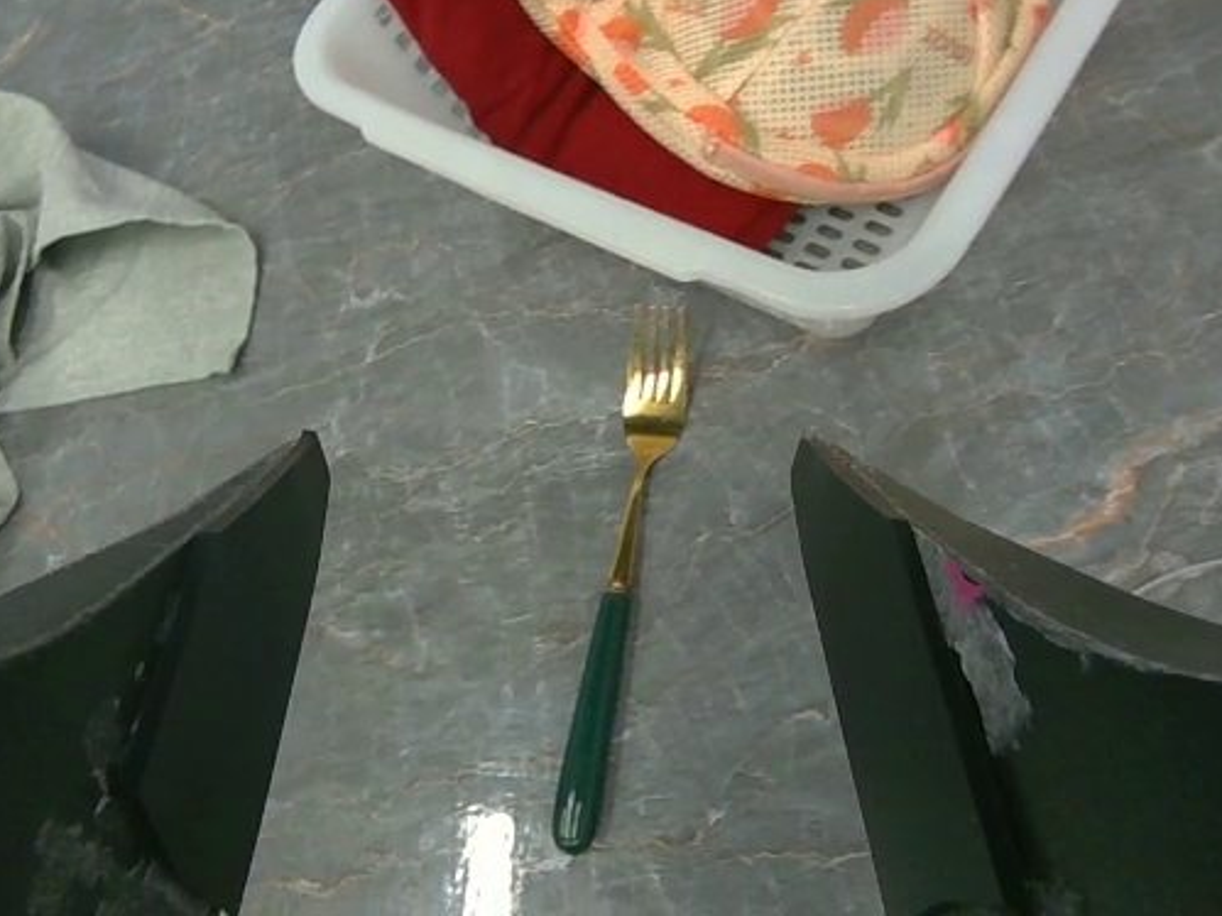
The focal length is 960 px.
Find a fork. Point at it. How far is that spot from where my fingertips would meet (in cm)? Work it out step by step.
Where the fingertips would meet: at (558, 464), depth ≈ 14.9 cm
Fork: at (659, 353), depth ≈ 38.1 cm
Ahead = object depth − fingertip depth = 38.1 − 14.9 = 23.2 cm
Right of the fingertips ≈ 3.7 cm
Down from the fingertips ≈ -1.1 cm
Straight-line distance = √(ahead² + right² + down²) = √(23.2² + 3.7² + (-1.1)²) = 23.5 cm
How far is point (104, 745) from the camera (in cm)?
7.9
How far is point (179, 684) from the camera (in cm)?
9.3
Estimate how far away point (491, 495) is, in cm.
37.7
